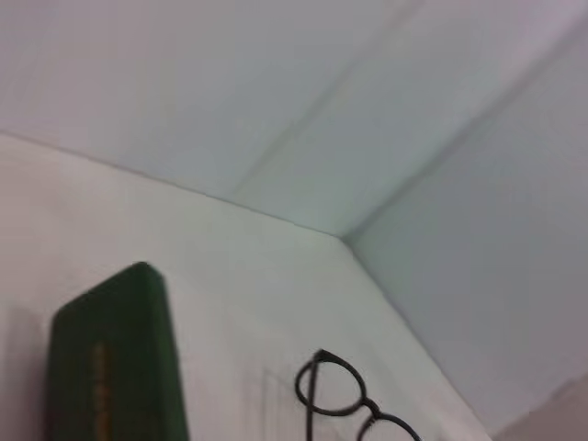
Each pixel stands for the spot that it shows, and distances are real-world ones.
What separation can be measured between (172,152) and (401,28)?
27.8 centimetres

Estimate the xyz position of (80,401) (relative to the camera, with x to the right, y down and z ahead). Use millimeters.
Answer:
(-96, 83, 261)

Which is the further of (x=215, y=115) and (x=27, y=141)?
(x=215, y=115)

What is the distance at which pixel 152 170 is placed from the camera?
0.557m

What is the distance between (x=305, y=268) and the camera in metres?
0.748

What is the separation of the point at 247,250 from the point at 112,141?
0.206m

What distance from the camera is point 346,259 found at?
3.112ft

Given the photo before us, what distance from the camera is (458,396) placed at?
2.972 ft

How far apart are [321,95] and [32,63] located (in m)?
0.310

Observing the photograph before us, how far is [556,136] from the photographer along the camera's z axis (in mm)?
877

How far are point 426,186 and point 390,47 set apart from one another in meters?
0.398

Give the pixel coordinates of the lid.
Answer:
(115, 371)

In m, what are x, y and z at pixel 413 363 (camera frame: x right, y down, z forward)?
(0.188, 0.209, 0.838)

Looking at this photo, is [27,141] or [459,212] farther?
[459,212]

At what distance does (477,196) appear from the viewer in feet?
3.043

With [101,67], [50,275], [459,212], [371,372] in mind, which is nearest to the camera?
[50,275]

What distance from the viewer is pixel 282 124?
2.027ft

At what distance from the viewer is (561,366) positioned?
0.851 meters
